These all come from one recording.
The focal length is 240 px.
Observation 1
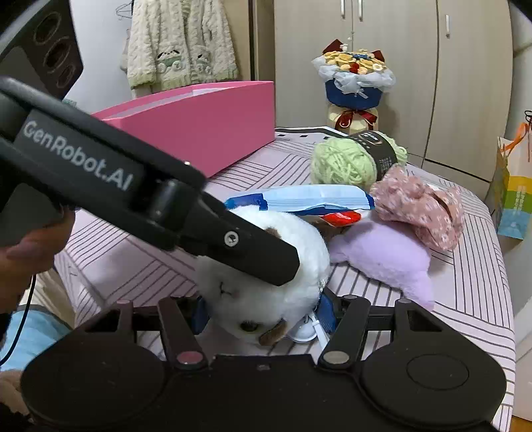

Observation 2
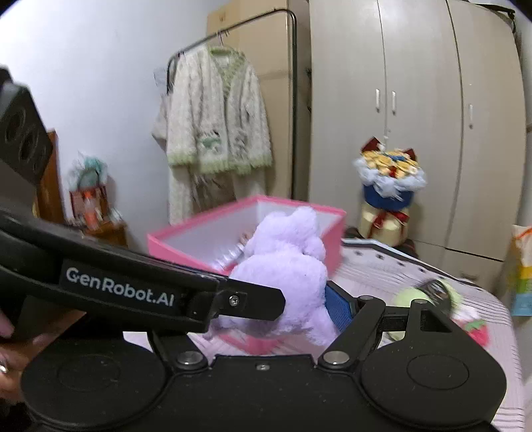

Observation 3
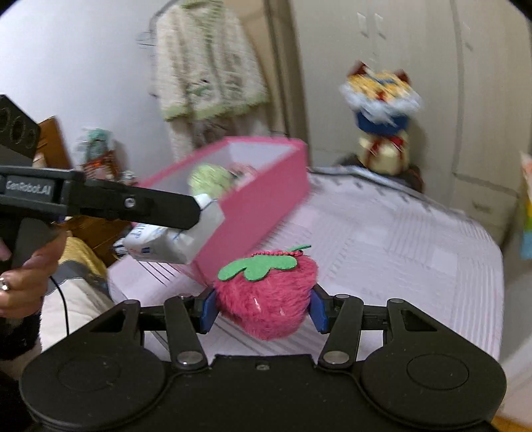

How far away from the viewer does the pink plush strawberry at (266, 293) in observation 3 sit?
0.117 metres

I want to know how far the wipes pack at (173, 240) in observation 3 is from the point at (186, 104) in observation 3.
1.047 metres

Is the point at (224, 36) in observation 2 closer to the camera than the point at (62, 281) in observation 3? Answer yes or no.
no

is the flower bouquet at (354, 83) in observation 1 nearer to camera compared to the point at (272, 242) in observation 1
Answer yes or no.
no

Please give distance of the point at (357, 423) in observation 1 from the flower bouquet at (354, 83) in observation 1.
0.794 metres

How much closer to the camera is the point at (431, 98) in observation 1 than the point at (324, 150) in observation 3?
0.437 metres

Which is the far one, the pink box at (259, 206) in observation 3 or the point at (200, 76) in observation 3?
the point at (200, 76) in observation 3

